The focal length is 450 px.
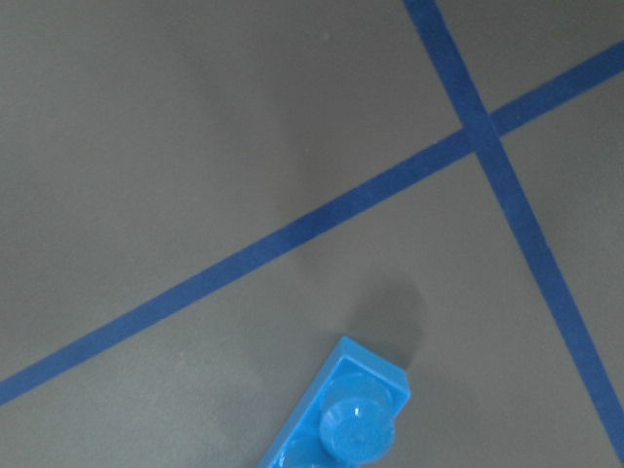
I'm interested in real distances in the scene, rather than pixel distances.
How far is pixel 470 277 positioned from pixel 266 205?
0.293 feet

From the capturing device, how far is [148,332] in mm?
203

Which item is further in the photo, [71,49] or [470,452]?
[470,452]

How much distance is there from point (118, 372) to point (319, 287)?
0.102m

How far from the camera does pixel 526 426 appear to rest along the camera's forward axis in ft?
0.660

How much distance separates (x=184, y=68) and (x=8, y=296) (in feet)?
0.423

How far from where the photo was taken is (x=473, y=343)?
0.638ft

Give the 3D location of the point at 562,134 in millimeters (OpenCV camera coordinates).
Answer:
(95, -39, 173)

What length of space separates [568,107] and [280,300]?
0.136m

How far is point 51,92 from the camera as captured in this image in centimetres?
18.0

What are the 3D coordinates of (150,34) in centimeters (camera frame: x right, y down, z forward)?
(-6.2, -7.7, 17.3)

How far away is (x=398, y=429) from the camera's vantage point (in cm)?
20.7

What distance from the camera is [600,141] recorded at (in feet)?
0.564

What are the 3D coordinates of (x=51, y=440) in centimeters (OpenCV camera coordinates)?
(-12.6, 9.8, 21.8)

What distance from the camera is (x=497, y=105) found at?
17.2cm

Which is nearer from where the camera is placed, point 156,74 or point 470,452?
point 156,74

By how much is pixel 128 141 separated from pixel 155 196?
24 mm

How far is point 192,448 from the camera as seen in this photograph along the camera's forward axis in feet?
0.709

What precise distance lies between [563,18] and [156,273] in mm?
188

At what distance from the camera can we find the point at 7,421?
0.217 m

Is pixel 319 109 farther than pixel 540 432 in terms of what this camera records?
No
